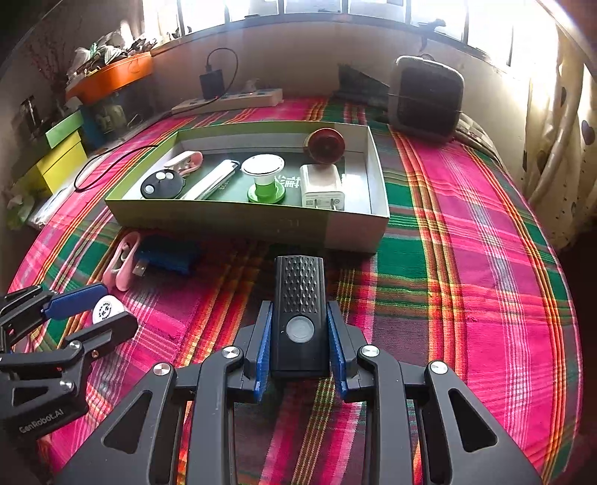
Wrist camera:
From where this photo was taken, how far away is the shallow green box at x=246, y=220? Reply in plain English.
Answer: That's 14.7 cm.
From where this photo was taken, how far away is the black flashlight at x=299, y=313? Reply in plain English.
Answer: That's 10.5 cm.
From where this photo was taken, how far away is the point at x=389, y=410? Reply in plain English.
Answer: That's 5.0 cm.
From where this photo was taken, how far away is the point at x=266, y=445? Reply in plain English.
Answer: That's 8.2 cm.
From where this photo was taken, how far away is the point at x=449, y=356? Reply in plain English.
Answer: That's 10.3 cm.
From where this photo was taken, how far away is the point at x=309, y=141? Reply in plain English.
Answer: That's 17.1 cm.
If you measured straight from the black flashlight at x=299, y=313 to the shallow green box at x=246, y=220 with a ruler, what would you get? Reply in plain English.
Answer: Roughly 7.3 cm.
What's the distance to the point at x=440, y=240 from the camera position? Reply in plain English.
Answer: I'd say 15.8 cm.
